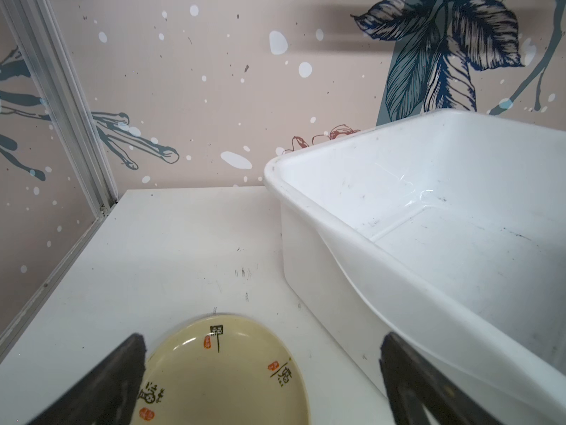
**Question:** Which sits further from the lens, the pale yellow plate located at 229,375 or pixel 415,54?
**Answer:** Pixel 415,54 is more distant.

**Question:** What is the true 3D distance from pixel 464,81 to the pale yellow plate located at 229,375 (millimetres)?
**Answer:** I get 588 mm.

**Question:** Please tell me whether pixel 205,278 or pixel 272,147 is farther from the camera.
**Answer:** Farther: pixel 272,147

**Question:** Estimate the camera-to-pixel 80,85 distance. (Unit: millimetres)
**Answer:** 362 mm or so.

